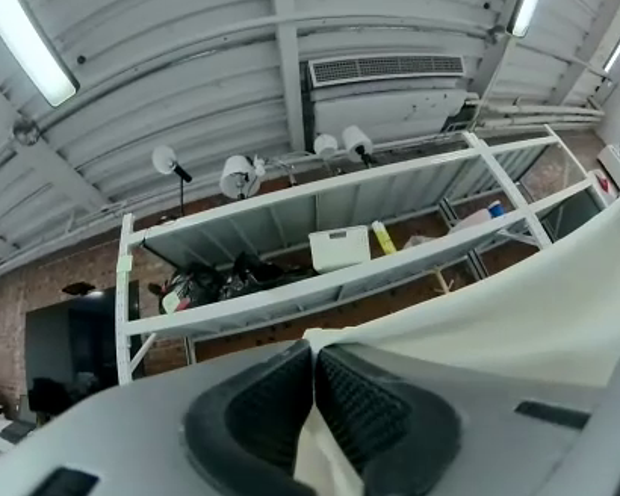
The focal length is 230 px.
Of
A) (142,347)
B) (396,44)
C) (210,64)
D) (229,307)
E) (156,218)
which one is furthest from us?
(156,218)

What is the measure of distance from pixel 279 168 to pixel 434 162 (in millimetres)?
1148

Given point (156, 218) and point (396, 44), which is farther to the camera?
point (156, 218)

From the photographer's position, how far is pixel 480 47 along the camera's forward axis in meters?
1.293

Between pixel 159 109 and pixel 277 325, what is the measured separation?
5.539ft

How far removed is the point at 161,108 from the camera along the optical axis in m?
1.264

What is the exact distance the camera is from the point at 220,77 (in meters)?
1.224

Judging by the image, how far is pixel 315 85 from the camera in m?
1.186

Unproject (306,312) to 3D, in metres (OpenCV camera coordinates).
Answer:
(-0.023, 0.385, 1.342)

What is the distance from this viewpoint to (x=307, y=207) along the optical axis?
3.703ft

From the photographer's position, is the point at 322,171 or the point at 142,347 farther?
the point at 322,171

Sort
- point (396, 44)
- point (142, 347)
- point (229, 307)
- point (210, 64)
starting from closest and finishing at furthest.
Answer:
point (229, 307)
point (142, 347)
point (210, 64)
point (396, 44)

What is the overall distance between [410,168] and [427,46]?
1.304 metres

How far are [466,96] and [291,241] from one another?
2.002 metres

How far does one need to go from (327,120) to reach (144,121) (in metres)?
1.344

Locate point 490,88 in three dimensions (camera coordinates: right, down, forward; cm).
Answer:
(170.7, -146.8, 150.0)

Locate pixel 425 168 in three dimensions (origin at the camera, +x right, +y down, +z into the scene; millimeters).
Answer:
(582, -393, 1027)

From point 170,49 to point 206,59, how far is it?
31.5 centimetres

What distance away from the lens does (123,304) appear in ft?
2.598

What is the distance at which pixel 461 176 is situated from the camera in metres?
1.277

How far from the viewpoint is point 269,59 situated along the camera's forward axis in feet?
3.963

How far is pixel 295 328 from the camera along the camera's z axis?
1.356m

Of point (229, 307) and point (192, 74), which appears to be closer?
point (229, 307)
